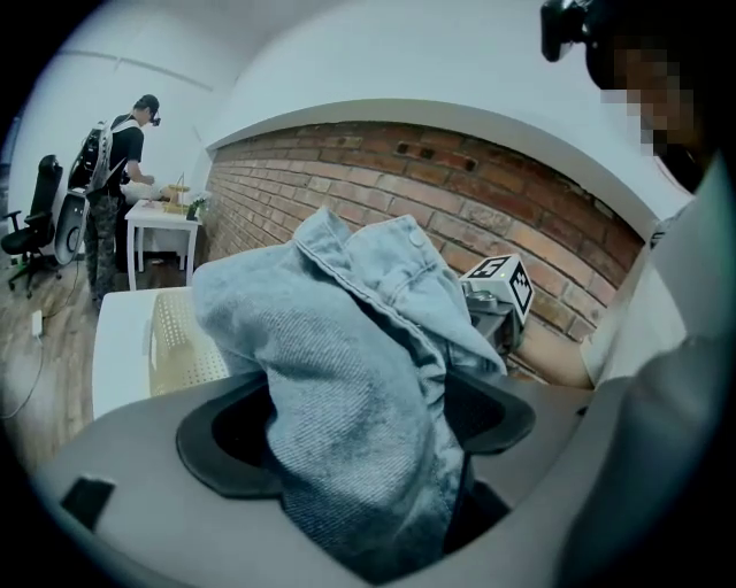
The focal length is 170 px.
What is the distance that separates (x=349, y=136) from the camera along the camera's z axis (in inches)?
19.32

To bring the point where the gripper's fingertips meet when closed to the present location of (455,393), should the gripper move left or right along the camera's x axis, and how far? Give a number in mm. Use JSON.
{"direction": "right", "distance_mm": 40}

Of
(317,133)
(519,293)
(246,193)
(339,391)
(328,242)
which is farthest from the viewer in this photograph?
(246,193)

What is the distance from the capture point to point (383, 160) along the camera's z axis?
443mm

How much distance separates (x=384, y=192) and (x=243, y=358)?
0.505 metres

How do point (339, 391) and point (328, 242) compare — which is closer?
point (339, 391)

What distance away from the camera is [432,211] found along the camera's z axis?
39.8cm

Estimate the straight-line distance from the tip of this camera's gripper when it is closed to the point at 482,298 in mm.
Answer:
156

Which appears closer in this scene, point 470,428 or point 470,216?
point 470,428

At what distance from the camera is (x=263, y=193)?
742 millimetres

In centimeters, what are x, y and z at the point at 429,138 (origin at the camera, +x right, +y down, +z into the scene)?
(17.6, -42.4, 37.3)

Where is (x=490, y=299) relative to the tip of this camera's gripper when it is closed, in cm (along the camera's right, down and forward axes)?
(13.5, -4.3, 6.5)

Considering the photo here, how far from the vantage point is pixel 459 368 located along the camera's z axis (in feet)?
0.277

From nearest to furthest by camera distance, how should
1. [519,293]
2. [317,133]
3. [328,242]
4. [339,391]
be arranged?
[339,391] → [328,242] → [519,293] → [317,133]

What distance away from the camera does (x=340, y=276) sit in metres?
0.087

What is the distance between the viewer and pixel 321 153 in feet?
1.814

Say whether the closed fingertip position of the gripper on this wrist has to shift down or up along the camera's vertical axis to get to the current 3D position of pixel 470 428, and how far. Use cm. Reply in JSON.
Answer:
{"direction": "down", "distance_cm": 1.9}

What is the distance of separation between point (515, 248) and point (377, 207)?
1.210 ft

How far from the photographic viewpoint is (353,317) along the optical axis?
0.247 feet

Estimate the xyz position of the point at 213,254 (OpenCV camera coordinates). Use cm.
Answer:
(-127.2, -30.1, 115.2)

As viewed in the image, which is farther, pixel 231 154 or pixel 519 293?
pixel 231 154

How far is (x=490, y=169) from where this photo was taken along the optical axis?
316mm

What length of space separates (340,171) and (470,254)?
0.483 m

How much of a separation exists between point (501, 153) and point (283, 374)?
0.575 meters

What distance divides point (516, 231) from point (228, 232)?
1471 millimetres

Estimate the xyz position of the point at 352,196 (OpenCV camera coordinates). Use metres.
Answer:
(-0.043, -0.293, 0.503)

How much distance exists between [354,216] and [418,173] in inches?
8.60
